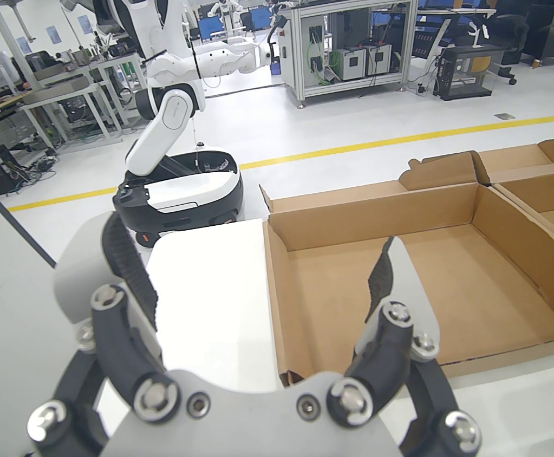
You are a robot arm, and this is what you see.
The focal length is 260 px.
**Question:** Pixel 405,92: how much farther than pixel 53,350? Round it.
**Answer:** Pixel 405,92 sits 2.5 m further back.

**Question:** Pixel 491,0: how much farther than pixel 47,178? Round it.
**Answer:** Pixel 491,0 sits 0.5 m further back.

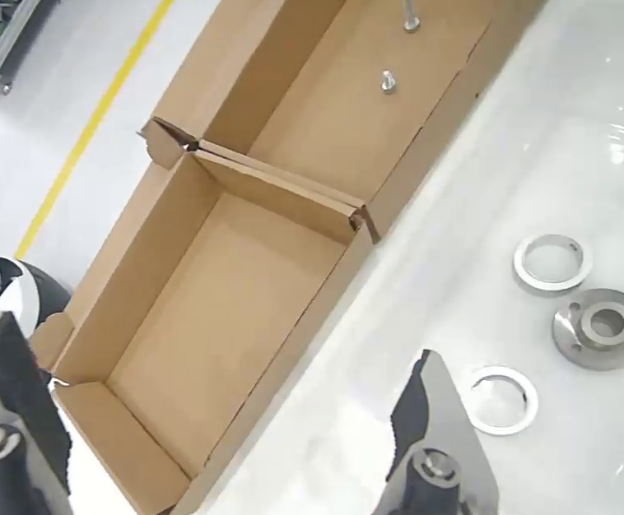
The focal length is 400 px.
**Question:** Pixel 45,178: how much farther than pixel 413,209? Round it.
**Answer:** Pixel 45,178 sits 1.5 m further back.

